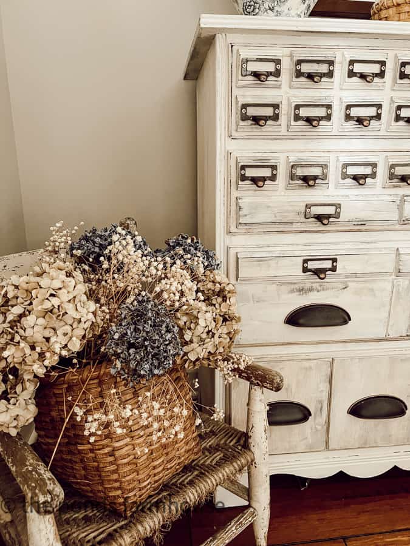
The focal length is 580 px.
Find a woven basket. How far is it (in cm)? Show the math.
Position in the image: (113, 451)
Edge pixels: (39, 411), (183, 465)
Size in pixels = √((183 − 39)² + (465 − 411)²) = 154 px
Physical size ≈ 24.2 cm
Depth = focal length × physical size / size in pixels = 580 × 24.2 / 154 = 91.1 cm
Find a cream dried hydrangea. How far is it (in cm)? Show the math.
Position in the image: (209, 320)
Edge pixels: (198, 363), (220, 272)
Size in pixels = √((220 − 198)² + (363 − 272)²) = 94 px
Physical size ≈ 15.6 cm
Depth = focal length × physical size / size in pixels = 580 × 15.6 / 94 = 96.3 cm
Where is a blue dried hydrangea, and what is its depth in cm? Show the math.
Position in the image: (143, 340)
Edge pixels: (133, 382), (151, 298)
Size in pixels = √((151 − 133)² + (382 − 298)²) = 86 px
Physical size ≈ 12.9 cm
Depth = focal length × physical size / size in pixels = 580 × 12.9 / 86 = 87.0 cm
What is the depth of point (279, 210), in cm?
114.8
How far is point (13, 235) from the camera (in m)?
1.40
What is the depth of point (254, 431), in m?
1.08
